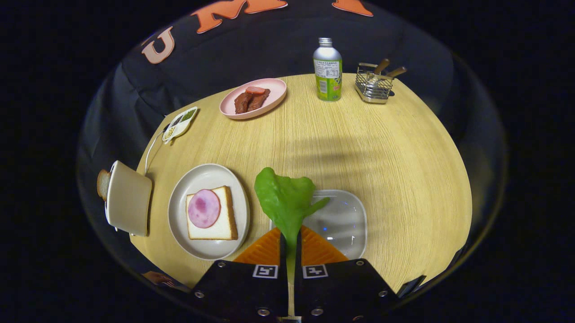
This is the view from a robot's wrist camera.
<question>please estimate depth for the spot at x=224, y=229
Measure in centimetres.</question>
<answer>The spot at x=224, y=229 sits about 20 cm away.</answer>
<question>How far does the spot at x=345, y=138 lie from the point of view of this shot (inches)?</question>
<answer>The camera is 10 in from the spot at x=345, y=138.</answer>
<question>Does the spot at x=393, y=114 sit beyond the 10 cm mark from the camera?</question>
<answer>Yep.</answer>
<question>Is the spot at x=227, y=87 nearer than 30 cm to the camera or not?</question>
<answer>Nope.</answer>
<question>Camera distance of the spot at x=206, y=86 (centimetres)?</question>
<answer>Depth: 57 cm.</answer>
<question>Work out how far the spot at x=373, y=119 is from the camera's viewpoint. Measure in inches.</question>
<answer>The spot at x=373, y=119 sits about 11 in away.</answer>
